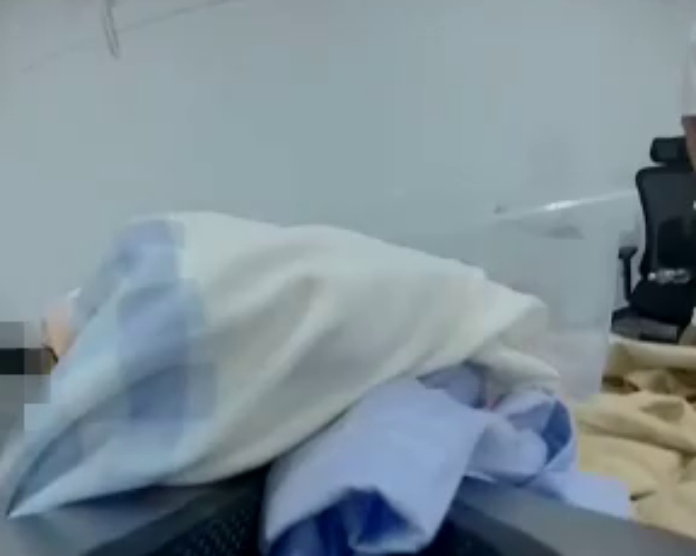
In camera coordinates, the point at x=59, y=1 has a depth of 124.3 centimeters.
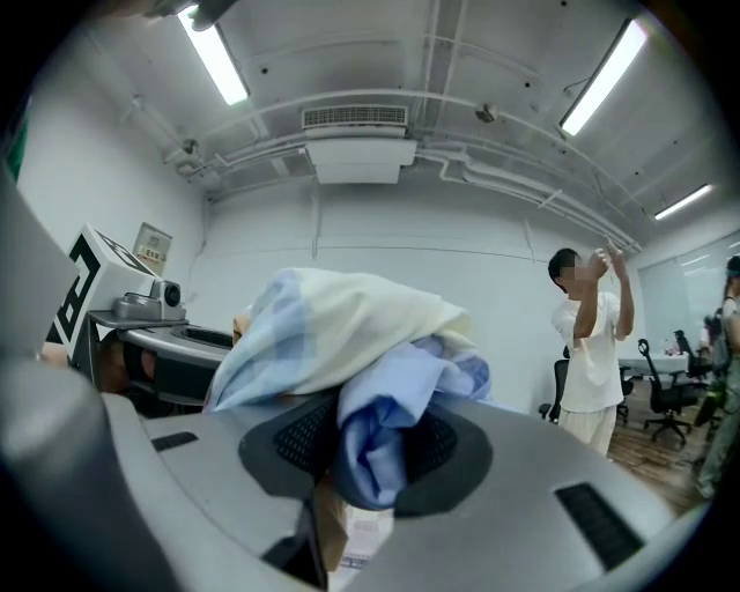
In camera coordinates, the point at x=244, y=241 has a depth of 176.4 centimeters.
